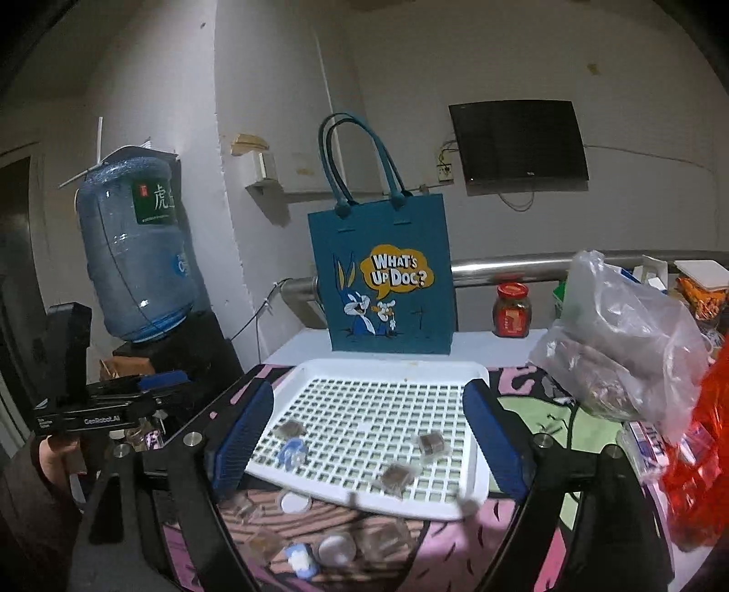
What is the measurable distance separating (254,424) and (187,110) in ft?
2.620

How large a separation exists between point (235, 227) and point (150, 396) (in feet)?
1.534

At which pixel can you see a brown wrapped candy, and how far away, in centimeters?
(290, 429), 33.9 centimeters

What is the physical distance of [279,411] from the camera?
0.401 meters

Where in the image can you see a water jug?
(137,255)

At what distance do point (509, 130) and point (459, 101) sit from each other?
34.0 centimetres

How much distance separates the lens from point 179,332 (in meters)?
0.505

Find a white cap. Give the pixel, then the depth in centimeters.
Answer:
(292, 502), 25.0 centimeters

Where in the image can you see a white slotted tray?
(474, 374)

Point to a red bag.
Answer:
(702, 465)

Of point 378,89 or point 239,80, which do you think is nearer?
point 239,80

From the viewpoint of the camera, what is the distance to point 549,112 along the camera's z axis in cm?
101.4

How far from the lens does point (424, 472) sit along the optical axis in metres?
0.261

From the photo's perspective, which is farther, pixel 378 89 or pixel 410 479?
pixel 378 89

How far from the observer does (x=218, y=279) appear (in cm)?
63.0

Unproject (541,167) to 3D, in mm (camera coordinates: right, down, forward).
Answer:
(955, -750, 1171)

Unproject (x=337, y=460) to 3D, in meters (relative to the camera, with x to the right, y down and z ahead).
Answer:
(-0.035, 0.190, 0.306)

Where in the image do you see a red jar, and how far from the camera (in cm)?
(513,311), 49.0 cm

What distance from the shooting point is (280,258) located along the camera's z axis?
28.38 inches

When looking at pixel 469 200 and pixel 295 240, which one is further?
pixel 469 200

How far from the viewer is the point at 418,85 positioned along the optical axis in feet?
4.168

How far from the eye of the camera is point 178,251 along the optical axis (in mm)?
505

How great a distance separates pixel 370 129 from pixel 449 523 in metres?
0.561
